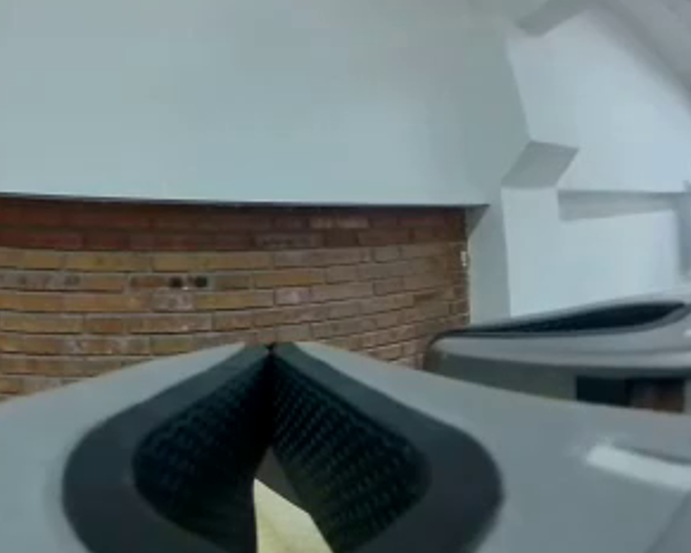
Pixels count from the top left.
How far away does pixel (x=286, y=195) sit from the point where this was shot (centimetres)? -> 97.9 cm.
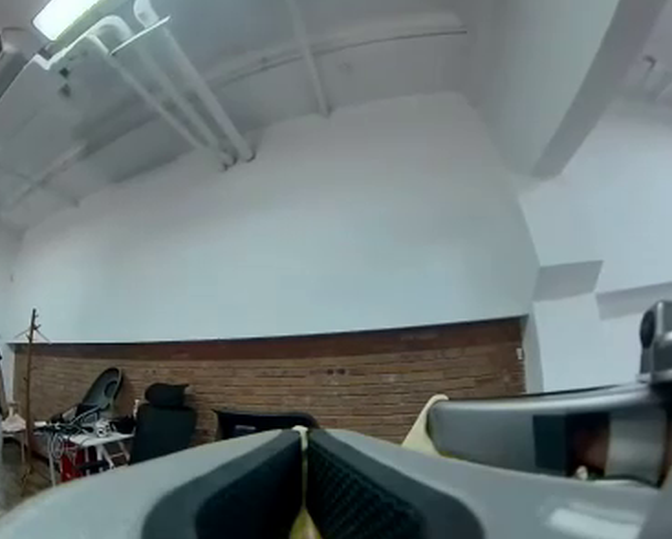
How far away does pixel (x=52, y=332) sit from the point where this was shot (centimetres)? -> 196.6 cm.
